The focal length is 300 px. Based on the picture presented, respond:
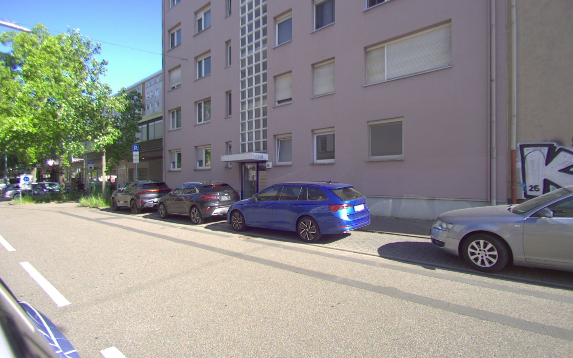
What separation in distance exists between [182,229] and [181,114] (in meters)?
11.8

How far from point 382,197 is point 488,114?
13.1 ft

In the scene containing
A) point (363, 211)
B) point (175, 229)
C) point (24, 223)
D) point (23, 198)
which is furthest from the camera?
point (23, 198)

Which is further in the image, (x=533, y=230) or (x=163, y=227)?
(x=163, y=227)

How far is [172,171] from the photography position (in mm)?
20650

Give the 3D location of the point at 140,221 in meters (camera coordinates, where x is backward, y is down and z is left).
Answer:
(-12.02, 1.71, 5.72)

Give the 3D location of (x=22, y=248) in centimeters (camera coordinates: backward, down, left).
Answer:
(-687, 158, 599)

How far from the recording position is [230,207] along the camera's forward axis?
9.35 meters

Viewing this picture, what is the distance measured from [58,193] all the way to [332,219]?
24.8 meters

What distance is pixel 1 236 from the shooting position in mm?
8375

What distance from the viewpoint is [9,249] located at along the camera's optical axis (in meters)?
6.73

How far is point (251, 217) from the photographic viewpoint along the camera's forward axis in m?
8.68

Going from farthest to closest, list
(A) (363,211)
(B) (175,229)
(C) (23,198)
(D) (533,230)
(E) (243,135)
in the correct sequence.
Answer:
(C) (23,198) > (E) (243,135) > (B) (175,229) > (A) (363,211) > (D) (533,230)

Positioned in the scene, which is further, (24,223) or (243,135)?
(243,135)

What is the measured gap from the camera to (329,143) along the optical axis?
14.6m

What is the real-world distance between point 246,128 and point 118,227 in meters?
7.73

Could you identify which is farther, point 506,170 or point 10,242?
point 506,170

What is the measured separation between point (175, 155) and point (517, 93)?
18699mm

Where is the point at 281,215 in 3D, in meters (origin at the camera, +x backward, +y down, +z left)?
(-7.85, 0.96, 0.01)

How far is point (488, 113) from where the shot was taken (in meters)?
8.55

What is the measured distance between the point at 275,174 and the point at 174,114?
34.7 feet

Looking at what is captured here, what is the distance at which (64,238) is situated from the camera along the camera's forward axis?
8059 mm

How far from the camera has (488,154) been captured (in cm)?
850
